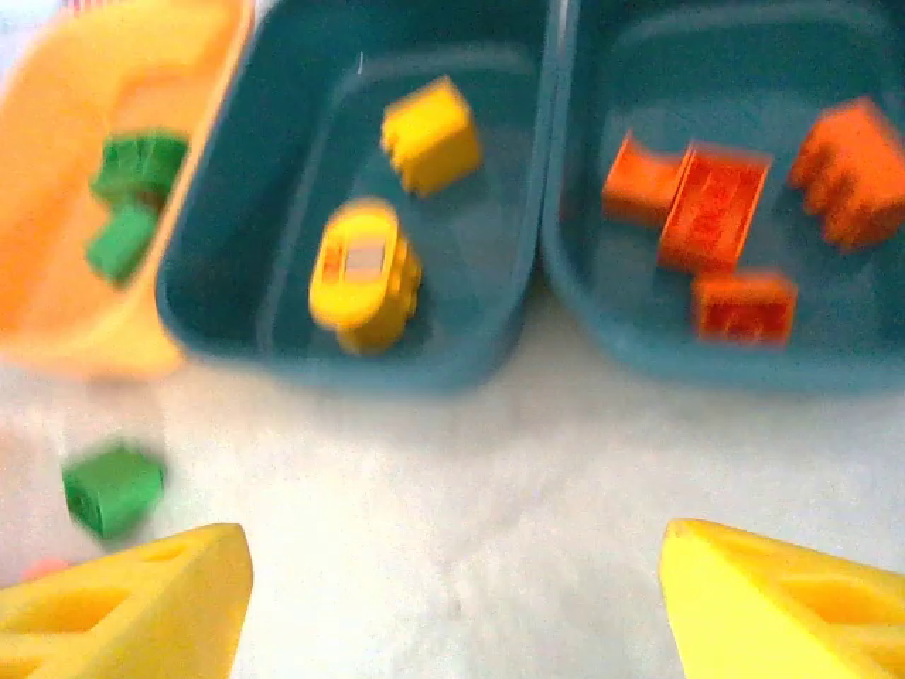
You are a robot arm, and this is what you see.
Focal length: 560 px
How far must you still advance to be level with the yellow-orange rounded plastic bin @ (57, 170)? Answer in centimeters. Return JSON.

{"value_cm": 30.2}

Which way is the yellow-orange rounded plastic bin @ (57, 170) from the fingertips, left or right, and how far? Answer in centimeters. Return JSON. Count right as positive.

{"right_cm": -25.6}

